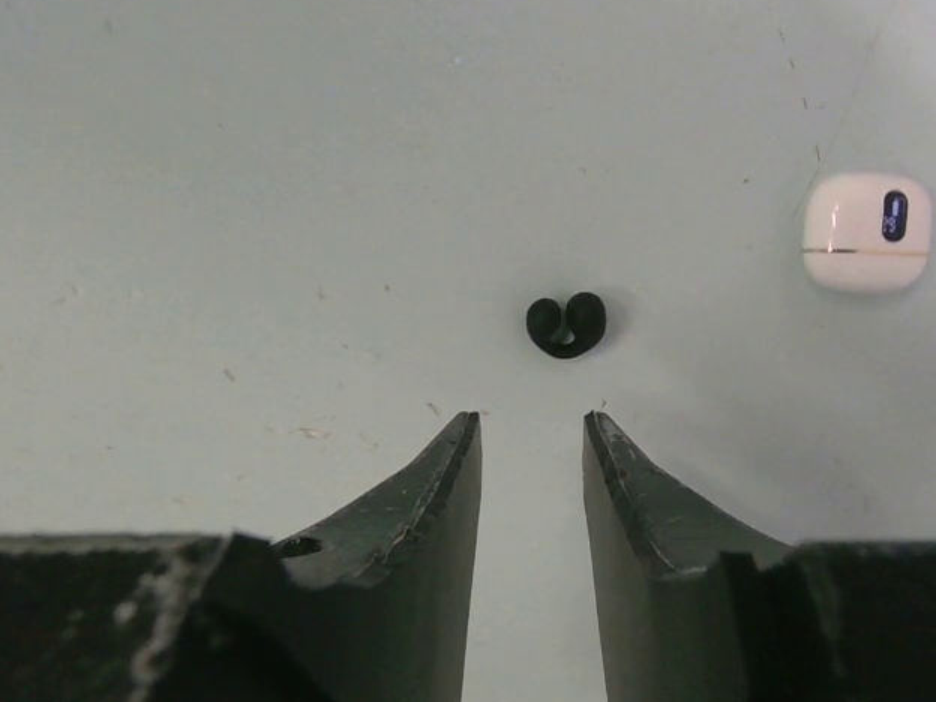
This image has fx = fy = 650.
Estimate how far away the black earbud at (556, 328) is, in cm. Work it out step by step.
Actual size ≈ 2.6 cm
Endpoints: (529, 332), (606, 321)
Size in pixels = √((606 − 529)² + (332 − 321)²) = 78 px
Depth = focal length × actual size / size in pixels = 650 × 2.6 / 78 = 21.7 cm
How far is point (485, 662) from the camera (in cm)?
23.4
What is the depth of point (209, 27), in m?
0.175
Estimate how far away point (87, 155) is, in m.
0.171
